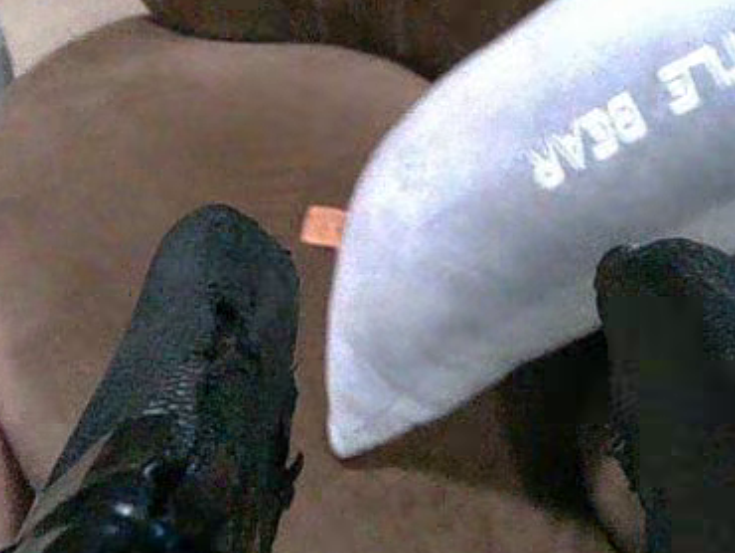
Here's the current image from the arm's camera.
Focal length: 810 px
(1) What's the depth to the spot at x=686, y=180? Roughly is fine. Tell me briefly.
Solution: About 37 centimeters.
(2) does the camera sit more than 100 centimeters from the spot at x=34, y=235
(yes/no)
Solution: No
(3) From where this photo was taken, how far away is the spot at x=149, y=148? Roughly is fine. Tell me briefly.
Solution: Maybe 72 centimeters.
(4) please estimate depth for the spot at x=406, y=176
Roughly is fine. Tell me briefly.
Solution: Approximately 50 centimeters.
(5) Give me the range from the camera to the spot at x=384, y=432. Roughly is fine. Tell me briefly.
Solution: Maybe 53 centimeters.
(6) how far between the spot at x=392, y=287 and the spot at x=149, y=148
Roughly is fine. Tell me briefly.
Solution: Somewhere around 34 centimeters.
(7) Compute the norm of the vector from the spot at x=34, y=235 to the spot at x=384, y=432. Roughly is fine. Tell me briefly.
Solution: It comes to 34 centimeters.
